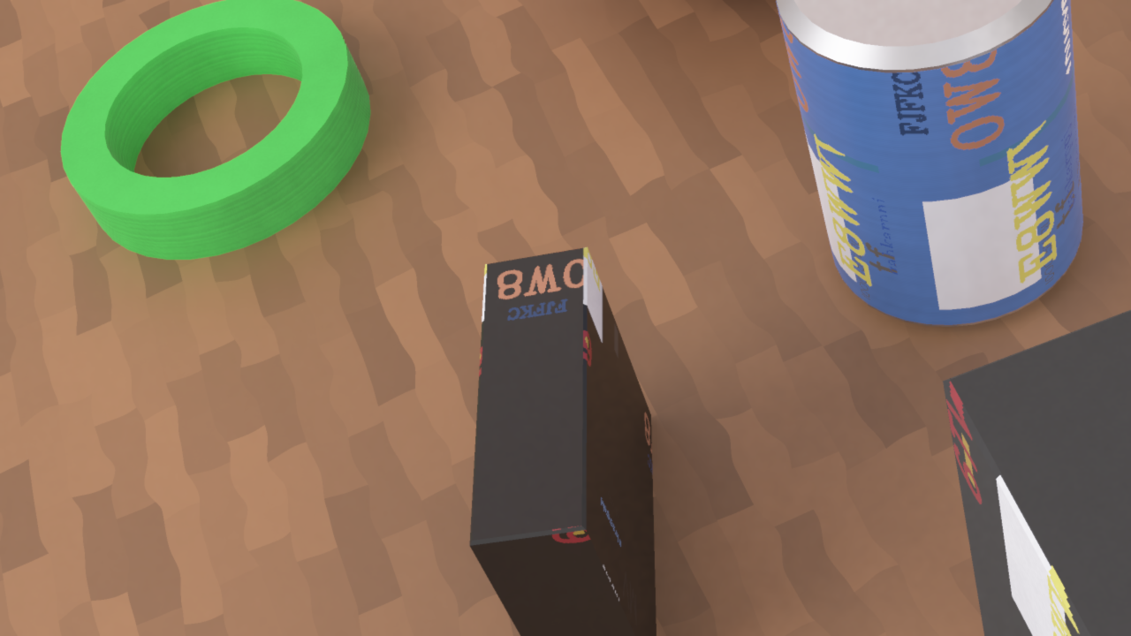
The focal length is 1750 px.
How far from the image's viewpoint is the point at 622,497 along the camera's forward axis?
0.453m

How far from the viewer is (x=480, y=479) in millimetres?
420

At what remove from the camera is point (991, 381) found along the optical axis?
246 mm

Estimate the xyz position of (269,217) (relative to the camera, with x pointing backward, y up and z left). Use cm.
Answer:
(-60.5, 3.5, 10.2)

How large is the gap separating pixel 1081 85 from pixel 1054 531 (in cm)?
35.6

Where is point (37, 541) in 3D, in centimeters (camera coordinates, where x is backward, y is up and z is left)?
(-54.9, -7.0, 16.6)

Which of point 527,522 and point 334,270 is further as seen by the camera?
point 334,270

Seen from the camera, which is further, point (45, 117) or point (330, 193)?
point (45, 117)

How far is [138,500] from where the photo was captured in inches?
21.61

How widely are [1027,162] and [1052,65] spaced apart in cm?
2.8

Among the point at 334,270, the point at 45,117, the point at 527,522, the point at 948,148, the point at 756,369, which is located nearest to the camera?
the point at 527,522

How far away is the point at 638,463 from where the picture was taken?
1.586 ft

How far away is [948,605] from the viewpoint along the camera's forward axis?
45.3 cm

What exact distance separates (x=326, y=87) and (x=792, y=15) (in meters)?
0.219

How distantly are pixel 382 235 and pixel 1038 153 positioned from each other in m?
0.231

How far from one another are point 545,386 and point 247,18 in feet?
0.916

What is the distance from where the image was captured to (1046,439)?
0.238m

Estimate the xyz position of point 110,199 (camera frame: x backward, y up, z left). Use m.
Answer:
(-0.607, 0.041, 0.158)

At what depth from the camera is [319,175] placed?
609 millimetres

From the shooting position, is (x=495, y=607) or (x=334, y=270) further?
(x=334, y=270)

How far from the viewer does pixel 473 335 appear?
1.824 ft

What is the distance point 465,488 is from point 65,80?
11.32 inches

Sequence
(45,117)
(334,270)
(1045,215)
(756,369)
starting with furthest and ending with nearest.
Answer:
(45,117), (334,270), (756,369), (1045,215)
